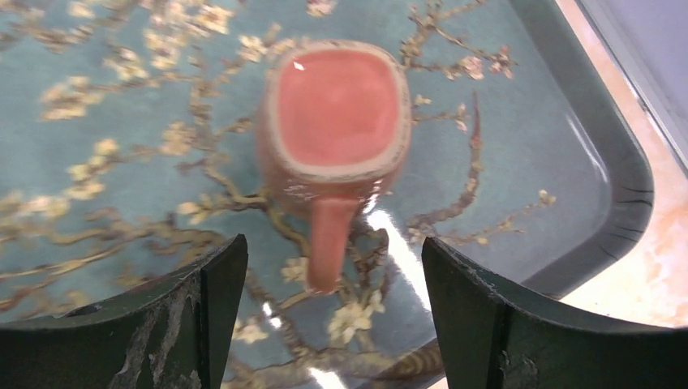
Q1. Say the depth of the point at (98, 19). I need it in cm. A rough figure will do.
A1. 19 centimetres

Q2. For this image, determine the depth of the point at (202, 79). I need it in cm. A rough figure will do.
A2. 19 centimetres

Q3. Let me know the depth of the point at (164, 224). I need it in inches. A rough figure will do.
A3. 7 inches

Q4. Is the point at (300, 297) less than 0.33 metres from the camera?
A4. Yep

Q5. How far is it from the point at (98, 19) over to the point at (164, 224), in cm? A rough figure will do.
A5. 12 centimetres

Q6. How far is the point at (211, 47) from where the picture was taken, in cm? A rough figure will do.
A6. 19 centimetres

